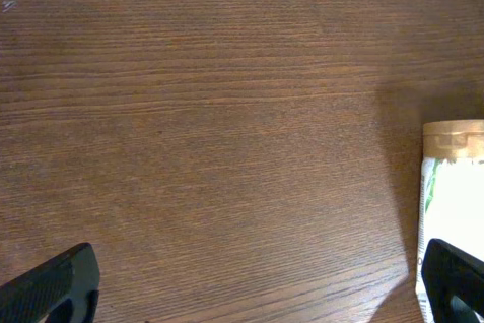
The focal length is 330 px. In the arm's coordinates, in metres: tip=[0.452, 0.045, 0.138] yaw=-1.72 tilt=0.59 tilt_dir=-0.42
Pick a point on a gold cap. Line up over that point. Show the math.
Gold cap: at (457, 138)
Where the gripper would land: (223, 210)
Gap right in the picture ≈ 0.164 m
Gap up in the picture ≈ 0.054 m
Picture right, in the arm's axes = (cos(yaw), sin(yaw)) = (cos(-1.72), sin(-1.72)) = (-0.149, -0.989)
Picture up, in the arm's axes = (-sin(yaw), cos(yaw)) = (0.989, -0.149)
Move = gap right × picture right + gap up × picture up = 0.164 × (-0.149, -0.989) + 0.054 × (0.989, -0.149) = (0.029, -0.170) m
New position = tip + move = (0.452, 0.045) + (0.029, -0.170) = (0.481, -0.125) m
Distance to move = √(0.029² + (-0.170)²) = 0.172 m
Lined up before moving (within 0.02 m)? 0.172 ≥ 0.02, so no
